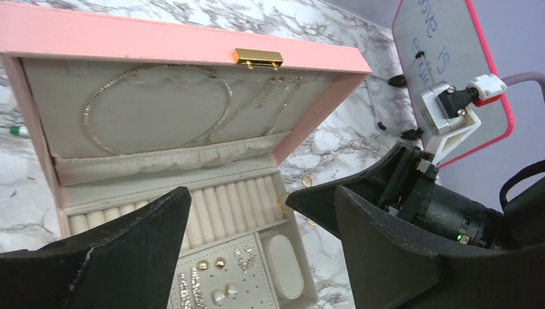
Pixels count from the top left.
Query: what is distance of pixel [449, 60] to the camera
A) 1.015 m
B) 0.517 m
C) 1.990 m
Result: B
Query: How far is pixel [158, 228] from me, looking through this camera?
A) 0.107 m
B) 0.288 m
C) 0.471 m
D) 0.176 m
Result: A
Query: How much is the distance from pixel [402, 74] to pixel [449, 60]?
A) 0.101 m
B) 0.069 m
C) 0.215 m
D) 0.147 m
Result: C
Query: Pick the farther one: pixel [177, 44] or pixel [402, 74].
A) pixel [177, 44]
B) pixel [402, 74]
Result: B
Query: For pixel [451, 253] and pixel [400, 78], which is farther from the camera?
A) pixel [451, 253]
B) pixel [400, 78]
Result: B
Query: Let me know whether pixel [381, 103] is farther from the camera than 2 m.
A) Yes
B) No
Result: B
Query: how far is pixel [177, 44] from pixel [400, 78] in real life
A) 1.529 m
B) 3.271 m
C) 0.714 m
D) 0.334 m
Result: C
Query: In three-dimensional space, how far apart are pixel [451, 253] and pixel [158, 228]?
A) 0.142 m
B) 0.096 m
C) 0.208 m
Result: B
